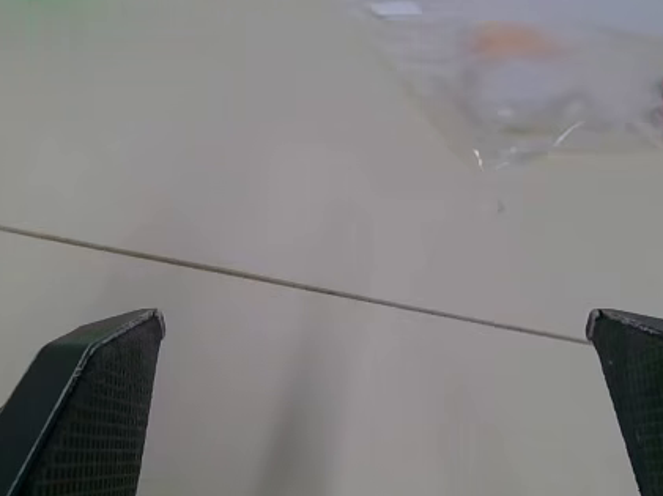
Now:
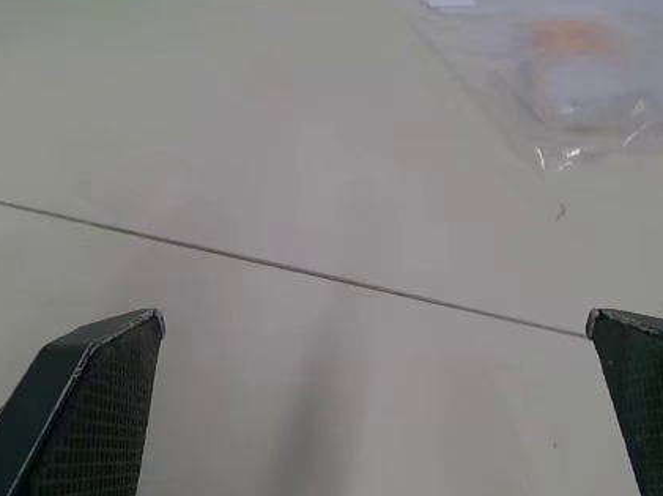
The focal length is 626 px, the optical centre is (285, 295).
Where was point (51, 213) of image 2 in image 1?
out of view
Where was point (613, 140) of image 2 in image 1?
[550, 141]
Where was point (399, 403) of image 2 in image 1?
[341, 399]
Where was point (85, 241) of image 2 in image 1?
[31, 252]
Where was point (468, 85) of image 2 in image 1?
[411, 91]
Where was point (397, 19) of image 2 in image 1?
[343, 28]
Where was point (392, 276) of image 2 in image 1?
[336, 277]
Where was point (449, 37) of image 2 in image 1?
[393, 44]
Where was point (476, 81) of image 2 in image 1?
[419, 86]
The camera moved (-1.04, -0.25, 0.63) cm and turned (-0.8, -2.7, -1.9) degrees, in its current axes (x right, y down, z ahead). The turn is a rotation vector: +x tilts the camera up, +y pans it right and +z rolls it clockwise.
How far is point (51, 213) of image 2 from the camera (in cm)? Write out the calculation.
Same point in image 1: out of view, so can't triangulate
Depth ≈ 25.4 cm
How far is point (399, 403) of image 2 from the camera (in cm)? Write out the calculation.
Same point in image 1: (341, 399)
Lens distortion: small
Without the rotation = (341, 399) rotated by (0.8, 2.7, 1.9) degrees = (367, 393)
Disparity in x = 367 - 399 = -32 px
Pixels from centre = 367 - 285 = 82 px
Depth = (focal length × move right - pixels from centre × move ahead) / disparity = (626 × (-1.04) - 82 × 0.63) / (-32) = (-651.04 - 51.66) / (-32) = -702.7 / (-32) = 22.0 cm
